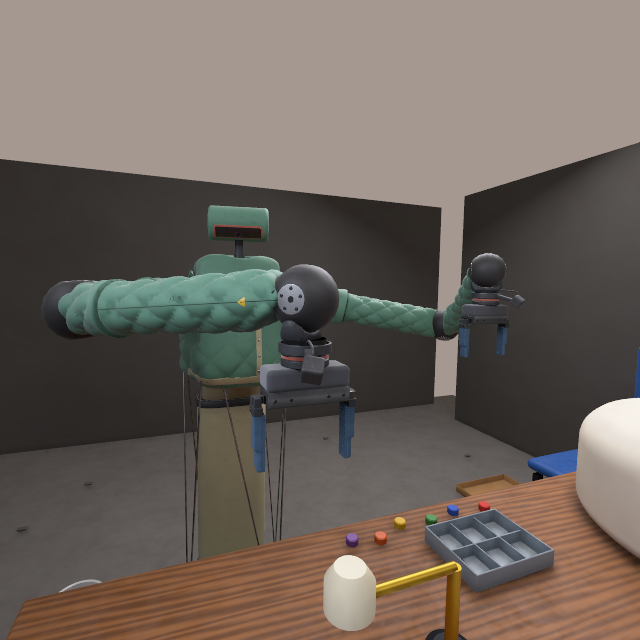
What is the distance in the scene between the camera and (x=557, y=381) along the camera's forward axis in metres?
3.044

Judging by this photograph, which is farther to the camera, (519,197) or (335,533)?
(519,197)

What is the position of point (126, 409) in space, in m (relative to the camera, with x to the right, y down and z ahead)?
(-1.773, 0.820, 3.473)

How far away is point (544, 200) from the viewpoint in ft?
10.246

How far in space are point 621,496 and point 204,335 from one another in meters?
1.302

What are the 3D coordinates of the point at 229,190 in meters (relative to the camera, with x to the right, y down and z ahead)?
(-0.869, -1.244, 3.641)

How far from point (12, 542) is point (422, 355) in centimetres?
395.8

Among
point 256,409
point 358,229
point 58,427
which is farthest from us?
point 358,229

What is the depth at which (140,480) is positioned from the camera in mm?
2769

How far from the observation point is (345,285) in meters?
4.165

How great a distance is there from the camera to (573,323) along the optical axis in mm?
2914

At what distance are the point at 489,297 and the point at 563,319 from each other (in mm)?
2541

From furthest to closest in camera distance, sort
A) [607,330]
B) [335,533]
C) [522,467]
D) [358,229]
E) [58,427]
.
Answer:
[358,229] → [58,427] → [522,467] → [607,330] → [335,533]

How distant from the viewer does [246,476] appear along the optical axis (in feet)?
5.134

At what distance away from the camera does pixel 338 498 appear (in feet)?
8.426

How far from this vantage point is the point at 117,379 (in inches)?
134.86

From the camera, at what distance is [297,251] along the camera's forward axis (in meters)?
3.936

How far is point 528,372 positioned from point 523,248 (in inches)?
42.61

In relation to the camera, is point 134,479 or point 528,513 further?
point 134,479

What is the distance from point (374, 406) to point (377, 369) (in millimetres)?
438

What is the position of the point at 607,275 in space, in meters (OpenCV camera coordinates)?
(2.033, -0.315, 2.681)

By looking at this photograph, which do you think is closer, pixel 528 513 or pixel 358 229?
pixel 528 513

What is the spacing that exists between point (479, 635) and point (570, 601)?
265 millimetres
